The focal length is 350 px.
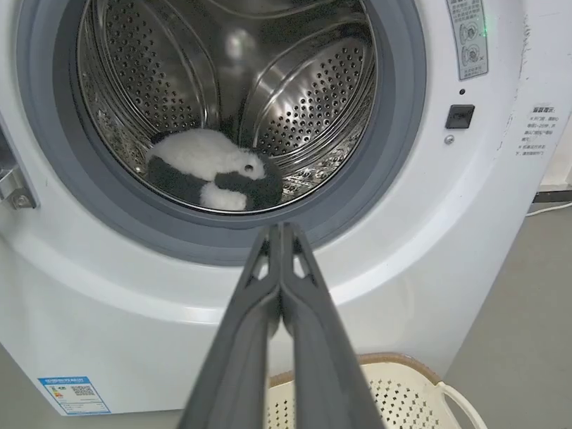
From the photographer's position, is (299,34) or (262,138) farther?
(262,138)

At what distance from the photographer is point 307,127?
0.707 m

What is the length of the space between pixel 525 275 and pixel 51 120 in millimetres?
954

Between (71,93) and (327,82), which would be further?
(327,82)

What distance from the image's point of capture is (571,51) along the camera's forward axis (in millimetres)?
262

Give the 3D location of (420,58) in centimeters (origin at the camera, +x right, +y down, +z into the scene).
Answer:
(10.9, -12.7, 27.6)

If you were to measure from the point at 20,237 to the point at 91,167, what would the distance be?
104mm

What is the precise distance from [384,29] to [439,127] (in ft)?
0.340

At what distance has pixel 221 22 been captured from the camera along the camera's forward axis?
0.583 metres

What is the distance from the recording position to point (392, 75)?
0.289 meters

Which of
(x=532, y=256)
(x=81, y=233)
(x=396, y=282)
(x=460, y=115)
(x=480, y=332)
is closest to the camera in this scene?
(x=460, y=115)

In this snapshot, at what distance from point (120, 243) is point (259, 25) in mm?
444

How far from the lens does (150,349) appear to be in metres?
0.437

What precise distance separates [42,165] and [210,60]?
400 millimetres

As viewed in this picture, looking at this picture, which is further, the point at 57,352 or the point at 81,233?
the point at 57,352

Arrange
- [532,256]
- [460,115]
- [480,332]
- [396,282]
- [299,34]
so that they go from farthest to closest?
[532,256], [480,332], [299,34], [396,282], [460,115]

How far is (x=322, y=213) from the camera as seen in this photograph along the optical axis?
1.243 feet

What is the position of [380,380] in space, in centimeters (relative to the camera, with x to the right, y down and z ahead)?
(13.4, 23.9, 49.0)

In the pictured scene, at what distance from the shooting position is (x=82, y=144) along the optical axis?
331mm

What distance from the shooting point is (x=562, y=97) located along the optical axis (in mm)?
284

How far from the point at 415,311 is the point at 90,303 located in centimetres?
38.6

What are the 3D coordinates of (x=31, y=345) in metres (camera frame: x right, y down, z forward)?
(-0.316, 0.162, 0.418)

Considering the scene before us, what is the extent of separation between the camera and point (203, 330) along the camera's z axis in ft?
1.388
